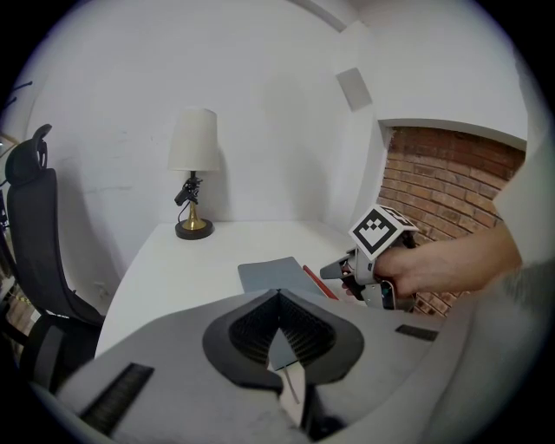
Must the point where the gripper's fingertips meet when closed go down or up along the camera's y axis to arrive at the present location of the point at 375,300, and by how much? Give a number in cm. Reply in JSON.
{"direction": "down", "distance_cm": 7.0}

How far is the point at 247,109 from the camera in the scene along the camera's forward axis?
416mm

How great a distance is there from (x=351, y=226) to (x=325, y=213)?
18.1 centimetres

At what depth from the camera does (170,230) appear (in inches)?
15.40

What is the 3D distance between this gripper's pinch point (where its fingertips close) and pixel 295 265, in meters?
0.227

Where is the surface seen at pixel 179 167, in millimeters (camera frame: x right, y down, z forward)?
(-257, -139, 276)

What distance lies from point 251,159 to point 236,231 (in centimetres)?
29.9

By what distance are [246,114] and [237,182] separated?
27.9cm

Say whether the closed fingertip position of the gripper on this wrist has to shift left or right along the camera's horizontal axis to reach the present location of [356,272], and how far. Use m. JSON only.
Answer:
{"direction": "right", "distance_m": 0.114}

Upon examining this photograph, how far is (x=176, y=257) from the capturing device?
0.284 metres

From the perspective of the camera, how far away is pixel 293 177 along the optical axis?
61.8cm

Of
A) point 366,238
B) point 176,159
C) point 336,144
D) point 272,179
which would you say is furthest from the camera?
point 336,144

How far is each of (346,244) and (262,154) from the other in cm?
52.9

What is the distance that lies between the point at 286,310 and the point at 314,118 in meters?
0.765

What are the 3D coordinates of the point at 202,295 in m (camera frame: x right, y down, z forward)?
(-0.147, 0.141, 0.209)

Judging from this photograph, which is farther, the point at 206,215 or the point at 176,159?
the point at 206,215

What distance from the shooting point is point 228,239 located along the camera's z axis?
0.416 meters

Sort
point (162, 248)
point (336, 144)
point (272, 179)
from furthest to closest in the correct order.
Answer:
point (336, 144)
point (272, 179)
point (162, 248)

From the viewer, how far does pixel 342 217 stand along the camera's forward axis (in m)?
0.753

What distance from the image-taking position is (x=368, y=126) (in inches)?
21.99

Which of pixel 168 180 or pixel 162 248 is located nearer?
pixel 162 248

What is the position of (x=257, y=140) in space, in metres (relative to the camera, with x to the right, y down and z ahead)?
(-0.088, -0.336, 0.483)

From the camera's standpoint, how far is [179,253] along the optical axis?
298 mm

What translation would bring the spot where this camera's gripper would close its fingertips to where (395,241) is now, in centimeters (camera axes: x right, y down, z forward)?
(16.2, -2.4, 4.3)

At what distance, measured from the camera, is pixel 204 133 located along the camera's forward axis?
28.4 centimetres

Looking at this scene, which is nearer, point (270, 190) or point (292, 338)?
point (292, 338)
